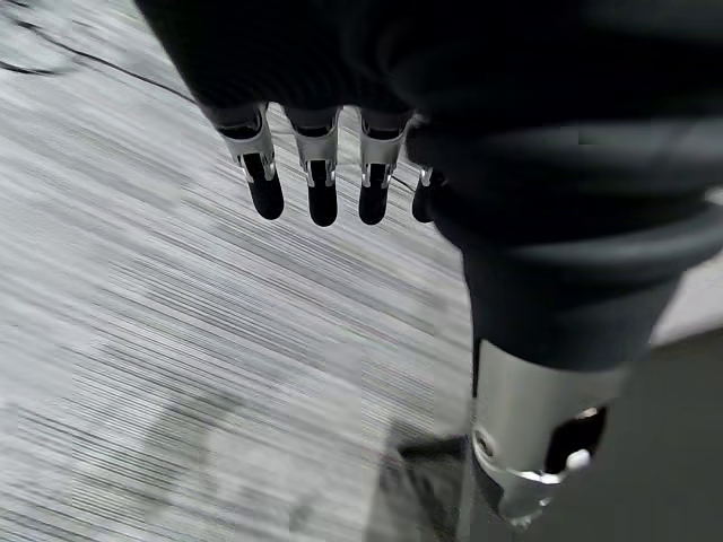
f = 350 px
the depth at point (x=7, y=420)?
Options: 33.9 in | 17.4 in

17.4 in

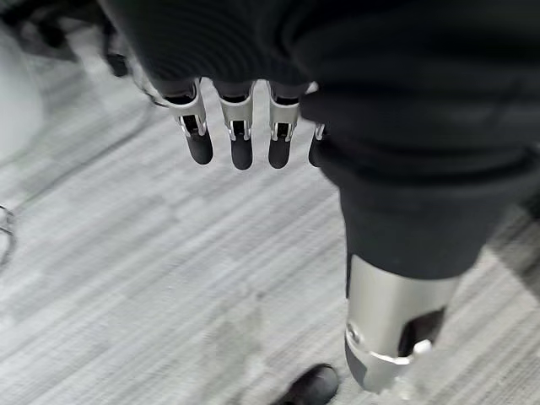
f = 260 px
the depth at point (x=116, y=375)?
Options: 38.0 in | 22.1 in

22.1 in

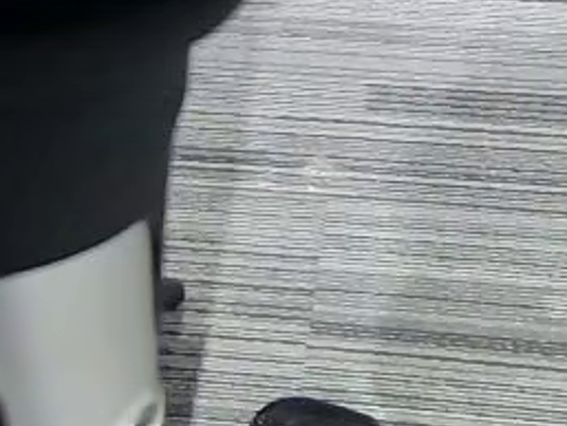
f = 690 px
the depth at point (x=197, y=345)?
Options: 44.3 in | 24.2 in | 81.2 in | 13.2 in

24.2 in

